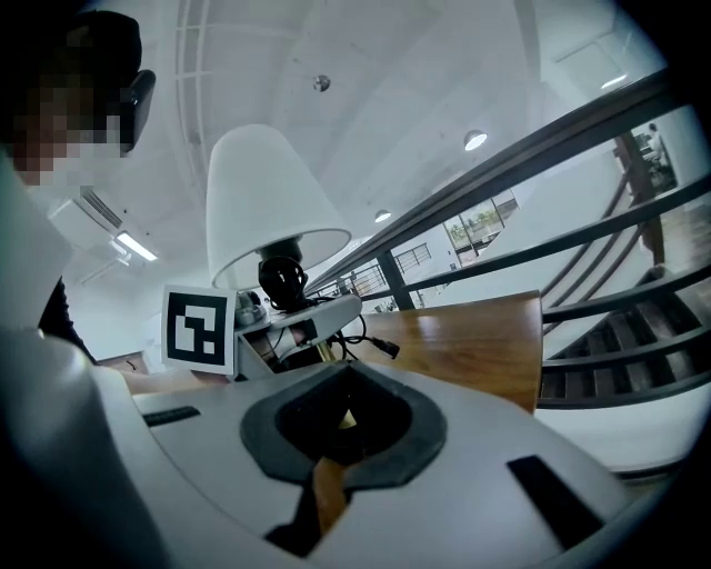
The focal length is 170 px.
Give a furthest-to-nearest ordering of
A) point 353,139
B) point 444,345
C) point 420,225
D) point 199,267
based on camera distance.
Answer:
point 199,267 > point 353,139 > point 420,225 > point 444,345

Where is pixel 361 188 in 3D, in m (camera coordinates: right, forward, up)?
(0.169, 4.514, 2.673)

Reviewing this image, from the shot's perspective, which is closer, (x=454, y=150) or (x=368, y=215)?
(x=454, y=150)

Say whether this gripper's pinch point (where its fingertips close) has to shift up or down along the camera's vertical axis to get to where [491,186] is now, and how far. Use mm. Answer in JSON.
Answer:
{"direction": "up", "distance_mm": 272}

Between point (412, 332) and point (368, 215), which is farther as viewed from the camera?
point (368, 215)

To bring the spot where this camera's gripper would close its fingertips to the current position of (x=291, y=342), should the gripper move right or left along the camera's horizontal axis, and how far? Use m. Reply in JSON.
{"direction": "left", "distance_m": 0.048}

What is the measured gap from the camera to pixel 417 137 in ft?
10.30

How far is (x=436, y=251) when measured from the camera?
674.9 cm

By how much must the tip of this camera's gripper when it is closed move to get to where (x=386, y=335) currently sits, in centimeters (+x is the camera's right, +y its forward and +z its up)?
(9.3, 35.2, -10.2)

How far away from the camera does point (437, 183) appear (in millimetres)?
5242

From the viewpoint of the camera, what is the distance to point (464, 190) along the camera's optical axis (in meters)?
0.34

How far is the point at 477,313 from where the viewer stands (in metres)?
0.31

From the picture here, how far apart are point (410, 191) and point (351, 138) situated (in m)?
3.21

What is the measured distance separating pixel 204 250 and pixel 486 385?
526.3 centimetres

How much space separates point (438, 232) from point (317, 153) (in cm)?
600.3

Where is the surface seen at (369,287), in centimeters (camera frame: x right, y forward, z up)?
(48.6, 595.3, -24.5)

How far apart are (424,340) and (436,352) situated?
0.191 feet

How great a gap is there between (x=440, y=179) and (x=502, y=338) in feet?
21.81

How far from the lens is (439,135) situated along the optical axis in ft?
10.17

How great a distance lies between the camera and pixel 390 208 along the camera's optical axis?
6.05 m

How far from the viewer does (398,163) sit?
3.93 metres

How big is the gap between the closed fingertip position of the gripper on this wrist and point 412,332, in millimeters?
325

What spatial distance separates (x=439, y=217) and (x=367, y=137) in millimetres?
3769

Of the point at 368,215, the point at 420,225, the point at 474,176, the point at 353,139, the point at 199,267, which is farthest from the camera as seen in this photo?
the point at 368,215

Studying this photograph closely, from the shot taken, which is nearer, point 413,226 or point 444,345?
point 444,345

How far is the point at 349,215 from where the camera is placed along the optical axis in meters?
5.46

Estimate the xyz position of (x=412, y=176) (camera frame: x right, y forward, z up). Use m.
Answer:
(1.762, 4.565, 3.230)
